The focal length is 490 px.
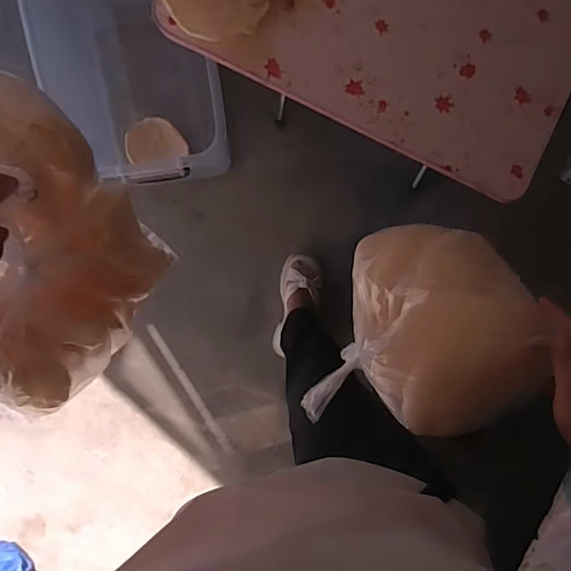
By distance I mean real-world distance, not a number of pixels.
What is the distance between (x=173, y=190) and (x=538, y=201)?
38.39 inches

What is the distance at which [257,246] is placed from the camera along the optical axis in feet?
4.16

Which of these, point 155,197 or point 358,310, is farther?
point 155,197

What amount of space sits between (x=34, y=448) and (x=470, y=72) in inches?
51.30

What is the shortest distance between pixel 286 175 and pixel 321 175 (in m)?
0.08

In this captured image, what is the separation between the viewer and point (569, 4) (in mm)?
746

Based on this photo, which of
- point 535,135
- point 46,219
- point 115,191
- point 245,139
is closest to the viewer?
point 46,219

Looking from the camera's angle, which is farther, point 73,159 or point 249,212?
point 249,212

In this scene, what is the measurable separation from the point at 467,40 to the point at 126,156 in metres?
0.78

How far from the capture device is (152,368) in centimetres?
129.6

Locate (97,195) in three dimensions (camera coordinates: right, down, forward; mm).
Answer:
(-199, -90, 593)

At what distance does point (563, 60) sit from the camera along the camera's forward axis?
0.74m

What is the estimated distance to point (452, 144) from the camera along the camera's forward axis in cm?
75.8

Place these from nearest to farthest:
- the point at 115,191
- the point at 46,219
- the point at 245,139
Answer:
the point at 46,219, the point at 115,191, the point at 245,139

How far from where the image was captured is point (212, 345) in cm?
129.6

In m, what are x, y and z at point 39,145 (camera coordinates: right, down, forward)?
(-0.226, -0.123, 0.529)

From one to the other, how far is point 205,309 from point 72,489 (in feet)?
1.97

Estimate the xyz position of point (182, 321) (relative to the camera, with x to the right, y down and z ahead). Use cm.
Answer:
(-25.4, 10.3, 129.0)

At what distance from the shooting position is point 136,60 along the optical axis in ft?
4.26

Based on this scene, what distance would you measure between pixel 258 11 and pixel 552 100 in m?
0.44

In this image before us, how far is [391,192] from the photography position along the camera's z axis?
120.0cm

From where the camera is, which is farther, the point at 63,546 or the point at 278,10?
the point at 63,546

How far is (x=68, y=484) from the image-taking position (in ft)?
4.29
